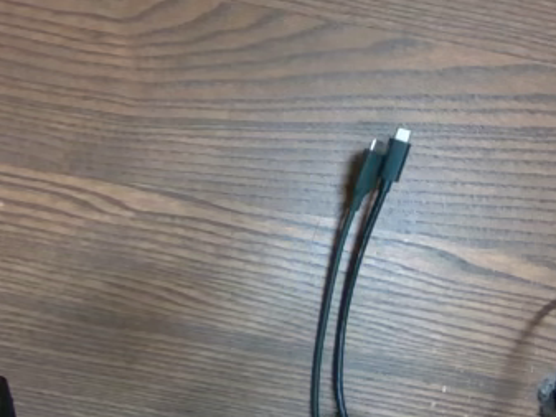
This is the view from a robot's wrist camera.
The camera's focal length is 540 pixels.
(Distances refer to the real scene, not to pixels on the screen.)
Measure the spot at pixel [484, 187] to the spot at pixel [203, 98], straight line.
6.9 inches
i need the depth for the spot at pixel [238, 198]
12.3 inches
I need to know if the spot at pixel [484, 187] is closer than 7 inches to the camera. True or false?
false
